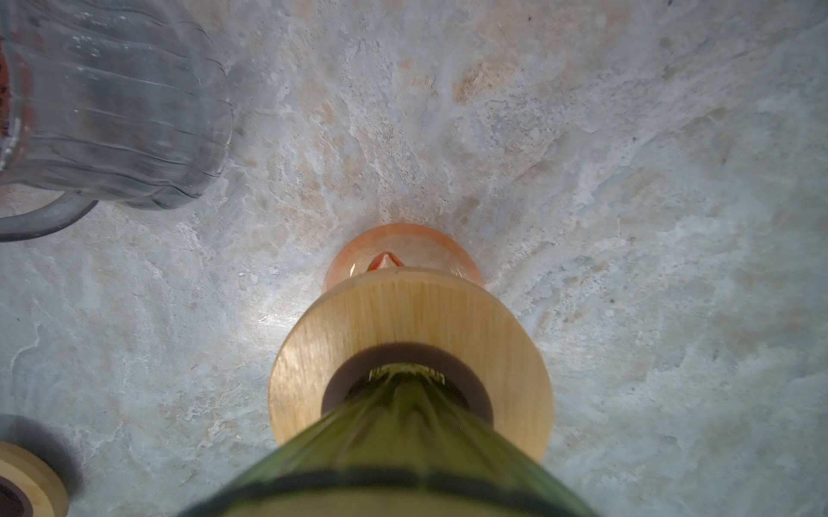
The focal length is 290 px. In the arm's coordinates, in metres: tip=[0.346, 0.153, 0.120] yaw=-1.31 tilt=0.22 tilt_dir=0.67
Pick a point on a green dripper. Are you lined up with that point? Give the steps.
Green dripper: pixel (403, 425)
Where the gripper would land: (403, 293)
Error right in the image ≈ 0.005 m
Error up in the image ≈ 0.018 m (measured in the arm's xy plane; from this camera angle, the point appears below the landing spot)
Image right, in the arm's axes = (cos(yaw), sin(yaw)) = (cos(-1.31), sin(-1.31)) = (0.258, -0.966)
Image up, in the arm's axes = (-sin(yaw), cos(yaw)) = (0.966, 0.258)
Move = error right * image right + error up * image up = 0.005 * (0.258, -0.966) + 0.018 * (0.966, 0.258) = (0.019, 0.000) m
Goal = tip + move = (0.346, 0.153) + (0.019, 0.000) = (0.365, 0.153) m
Length of the move = sqrt(0.019^2 + 0.000^2) = 0.019 m
Lined up (within 0.02 m)? 0.019 < 0.02, so yes
